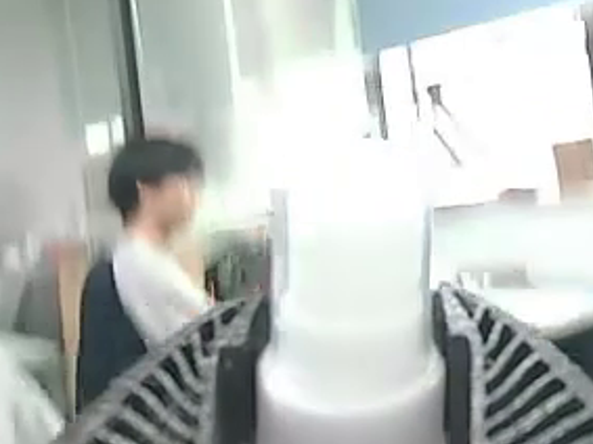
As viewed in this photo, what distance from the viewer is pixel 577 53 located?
2663 millimetres

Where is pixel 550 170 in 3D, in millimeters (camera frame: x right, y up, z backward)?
(754, 150, -2771)

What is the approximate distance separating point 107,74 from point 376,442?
2.967 meters

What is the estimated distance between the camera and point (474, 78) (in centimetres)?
299.5

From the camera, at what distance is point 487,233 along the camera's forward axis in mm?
2821

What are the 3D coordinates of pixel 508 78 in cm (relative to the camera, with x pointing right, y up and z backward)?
(65.6, 44.5, -288.3)

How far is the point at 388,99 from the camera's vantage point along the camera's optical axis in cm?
333.0

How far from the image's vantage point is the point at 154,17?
10.057ft

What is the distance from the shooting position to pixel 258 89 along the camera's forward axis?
10.604 ft

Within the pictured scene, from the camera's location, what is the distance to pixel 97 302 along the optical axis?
187.9 cm

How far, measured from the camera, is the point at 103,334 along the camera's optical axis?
1866 mm

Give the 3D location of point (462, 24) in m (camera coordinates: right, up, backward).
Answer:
(0.523, 0.628, -2.947)

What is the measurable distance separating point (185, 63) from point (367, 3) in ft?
2.231

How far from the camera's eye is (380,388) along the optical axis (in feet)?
0.388

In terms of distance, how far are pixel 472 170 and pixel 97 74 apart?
1213mm
